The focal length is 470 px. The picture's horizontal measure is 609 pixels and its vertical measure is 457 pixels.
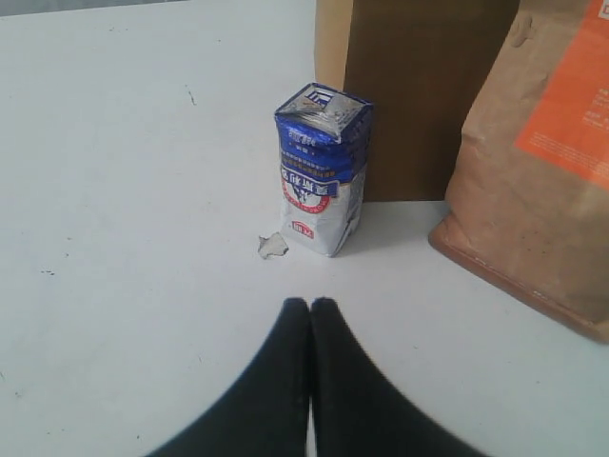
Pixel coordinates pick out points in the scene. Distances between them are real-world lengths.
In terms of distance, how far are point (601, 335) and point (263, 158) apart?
0.879 ft

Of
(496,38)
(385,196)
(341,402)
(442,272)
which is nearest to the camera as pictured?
(341,402)

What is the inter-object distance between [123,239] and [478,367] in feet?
0.781

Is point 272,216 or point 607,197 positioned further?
point 272,216

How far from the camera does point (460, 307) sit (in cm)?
29.0

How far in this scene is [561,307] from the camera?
0.285 metres

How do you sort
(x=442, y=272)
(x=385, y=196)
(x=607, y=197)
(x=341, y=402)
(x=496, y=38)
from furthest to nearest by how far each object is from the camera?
1. (x=385, y=196)
2. (x=442, y=272)
3. (x=496, y=38)
4. (x=607, y=197)
5. (x=341, y=402)

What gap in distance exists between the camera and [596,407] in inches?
9.66

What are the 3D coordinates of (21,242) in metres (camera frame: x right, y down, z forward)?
(-0.190, 0.024, 0.319)

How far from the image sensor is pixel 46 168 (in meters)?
0.379

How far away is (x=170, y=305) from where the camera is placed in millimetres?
284

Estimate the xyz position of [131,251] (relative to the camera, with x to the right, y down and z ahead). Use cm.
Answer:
(-11.5, 3.0, 31.5)

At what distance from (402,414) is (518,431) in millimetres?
207

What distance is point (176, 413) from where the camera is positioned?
236mm

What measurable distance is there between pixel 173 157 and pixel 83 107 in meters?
0.123

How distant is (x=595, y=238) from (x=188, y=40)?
18.99 inches

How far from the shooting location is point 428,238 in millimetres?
333

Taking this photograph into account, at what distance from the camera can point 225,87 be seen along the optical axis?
0.486 m

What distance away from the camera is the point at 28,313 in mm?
277

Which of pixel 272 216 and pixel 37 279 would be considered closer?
pixel 37 279

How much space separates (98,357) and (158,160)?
0.591ft

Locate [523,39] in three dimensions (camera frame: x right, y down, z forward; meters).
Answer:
(0.113, -0.086, 0.243)

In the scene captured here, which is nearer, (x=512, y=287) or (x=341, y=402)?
(x=341, y=402)
